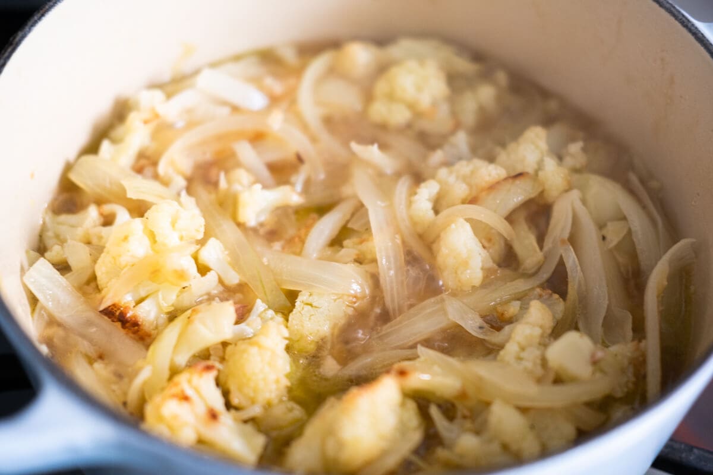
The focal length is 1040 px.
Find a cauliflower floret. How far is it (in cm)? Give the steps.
Location: (201, 415)
Edges: (163, 391), (261, 452)
Size in the image = √((261 − 163)² + (452 − 391)²) = 115 px
Physical size ≈ 3.6 cm
Depth = focal length × physical size ÷ size in the image = 1040 × 3.6 ÷ 115 = 32.6 cm
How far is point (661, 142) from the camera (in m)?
0.429
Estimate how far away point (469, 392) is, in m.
0.340
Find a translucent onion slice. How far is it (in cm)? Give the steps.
Location: (517, 384)
Edges: (420, 354), (609, 392)
Size in the image = √((609 − 420)² + (392 − 354)²) = 193 px
Physical size ≈ 6.2 cm
Depth = focal length × physical size ÷ size in the image = 1040 × 6.2 ÷ 193 = 33.4 cm
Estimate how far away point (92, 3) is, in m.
0.417
